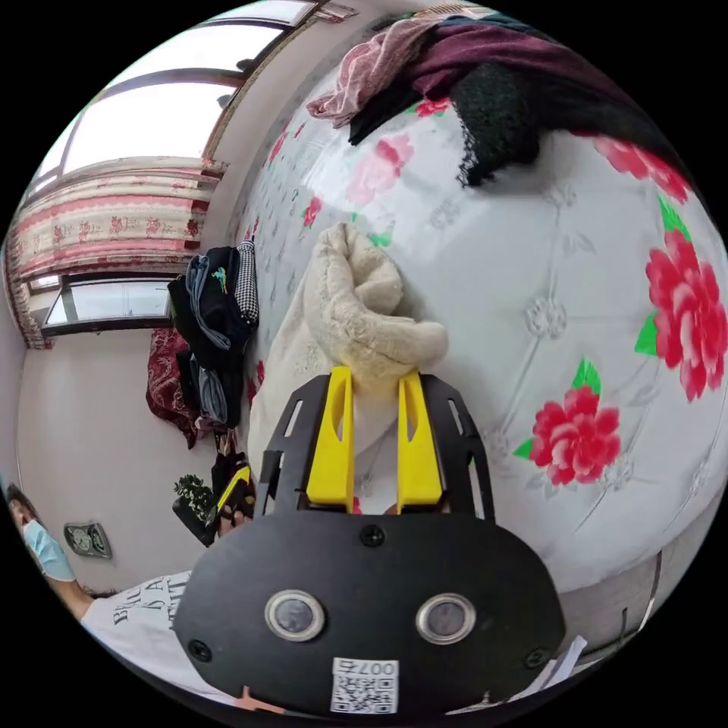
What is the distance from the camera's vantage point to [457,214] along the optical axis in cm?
17.9

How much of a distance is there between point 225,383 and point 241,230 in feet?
3.216

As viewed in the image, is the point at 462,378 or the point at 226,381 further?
the point at 226,381

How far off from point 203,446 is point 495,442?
2.139m

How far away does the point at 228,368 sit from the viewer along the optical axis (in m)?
0.801

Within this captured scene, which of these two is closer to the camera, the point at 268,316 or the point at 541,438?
the point at 541,438

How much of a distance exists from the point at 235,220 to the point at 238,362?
1.282 metres

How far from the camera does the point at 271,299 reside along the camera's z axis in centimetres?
55.4

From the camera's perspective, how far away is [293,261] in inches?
17.77

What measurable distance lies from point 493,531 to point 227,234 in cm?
208.5

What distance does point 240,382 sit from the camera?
885 millimetres

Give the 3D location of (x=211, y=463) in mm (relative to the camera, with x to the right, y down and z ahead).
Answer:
(-1353, 804, 1465)

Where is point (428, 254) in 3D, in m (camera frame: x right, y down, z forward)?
(0.070, -0.131, 0.211)

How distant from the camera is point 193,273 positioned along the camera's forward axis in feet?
1.774

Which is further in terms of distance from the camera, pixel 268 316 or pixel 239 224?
pixel 239 224

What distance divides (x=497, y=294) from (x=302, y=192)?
566mm

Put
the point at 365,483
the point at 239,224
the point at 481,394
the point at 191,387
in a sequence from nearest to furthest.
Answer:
the point at 481,394
the point at 365,483
the point at 191,387
the point at 239,224

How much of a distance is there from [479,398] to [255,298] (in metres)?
0.740

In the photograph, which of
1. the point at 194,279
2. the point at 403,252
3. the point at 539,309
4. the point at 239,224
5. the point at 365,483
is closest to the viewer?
the point at 539,309

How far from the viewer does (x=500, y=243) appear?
0.154 m

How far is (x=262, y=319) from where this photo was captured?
616 mm

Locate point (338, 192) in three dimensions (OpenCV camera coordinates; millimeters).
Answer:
(-53, -345, 324)

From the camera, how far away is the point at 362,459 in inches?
11.14
